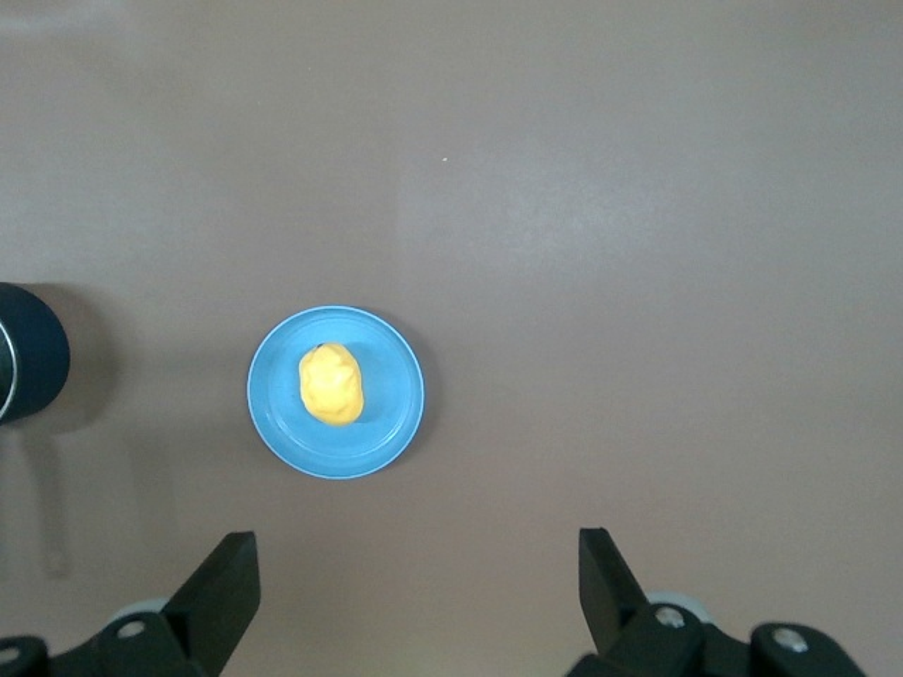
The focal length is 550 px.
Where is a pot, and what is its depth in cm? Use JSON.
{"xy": [28, 370], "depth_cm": 56.3}
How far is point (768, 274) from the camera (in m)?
0.612
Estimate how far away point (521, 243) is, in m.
0.608
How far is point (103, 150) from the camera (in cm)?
59.6
